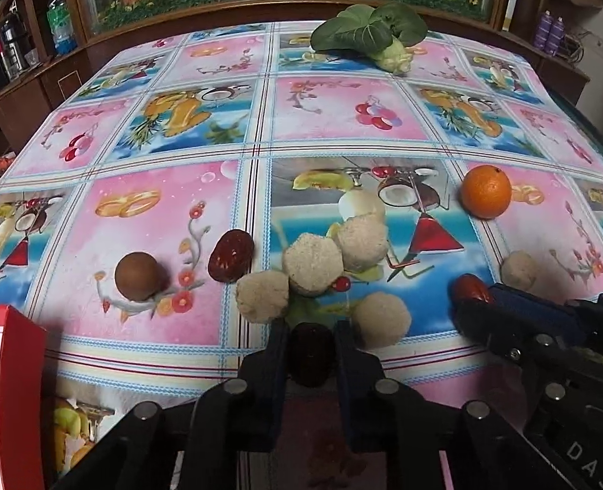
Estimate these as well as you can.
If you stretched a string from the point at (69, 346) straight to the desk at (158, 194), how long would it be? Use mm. around 111 millimetres
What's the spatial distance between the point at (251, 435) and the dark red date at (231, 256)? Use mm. around 86 millimetres
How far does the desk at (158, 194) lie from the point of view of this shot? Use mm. around 181 millimetres
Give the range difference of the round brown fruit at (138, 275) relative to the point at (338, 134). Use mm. around -92 millimetres
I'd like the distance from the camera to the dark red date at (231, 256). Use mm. around 137 millimetres
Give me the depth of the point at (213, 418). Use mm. around 64 millimetres
